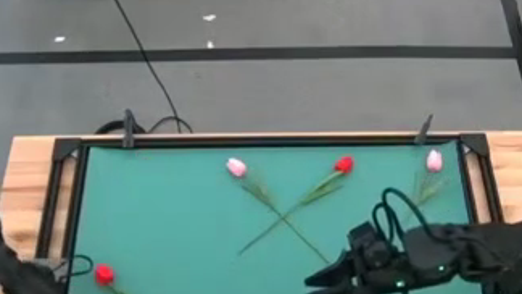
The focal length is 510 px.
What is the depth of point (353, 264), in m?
0.770
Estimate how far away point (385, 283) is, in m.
0.716
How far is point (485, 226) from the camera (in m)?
0.708
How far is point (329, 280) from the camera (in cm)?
78.0
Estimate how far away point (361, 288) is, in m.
0.681
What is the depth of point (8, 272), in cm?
65.9
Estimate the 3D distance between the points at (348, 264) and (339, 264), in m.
0.016
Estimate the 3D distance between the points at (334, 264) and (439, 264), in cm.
18.3
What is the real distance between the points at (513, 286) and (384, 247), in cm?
37.3
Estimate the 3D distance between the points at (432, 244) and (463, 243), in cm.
3.7
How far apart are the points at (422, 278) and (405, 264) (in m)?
0.031
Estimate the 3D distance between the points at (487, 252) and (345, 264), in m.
0.197
